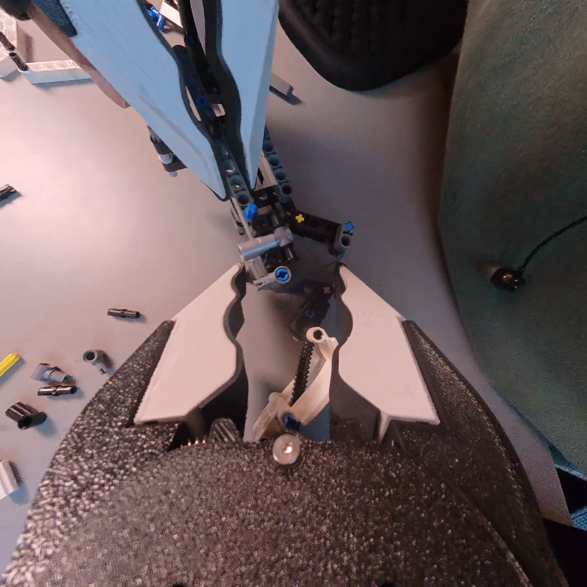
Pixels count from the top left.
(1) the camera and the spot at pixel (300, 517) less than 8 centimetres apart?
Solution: Yes
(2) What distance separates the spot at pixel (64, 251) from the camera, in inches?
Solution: The spot at pixel (64, 251) sits about 6.1 inches away.
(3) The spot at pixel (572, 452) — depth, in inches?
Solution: Roughly 5.6 inches from the viewpoint.
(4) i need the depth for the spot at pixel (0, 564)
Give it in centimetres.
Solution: 12.0 centimetres.
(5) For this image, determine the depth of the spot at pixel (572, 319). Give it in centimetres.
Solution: The depth is 12.5 centimetres.
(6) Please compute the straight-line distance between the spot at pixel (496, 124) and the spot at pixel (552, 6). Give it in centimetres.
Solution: Around 4.3 centimetres, point to point.
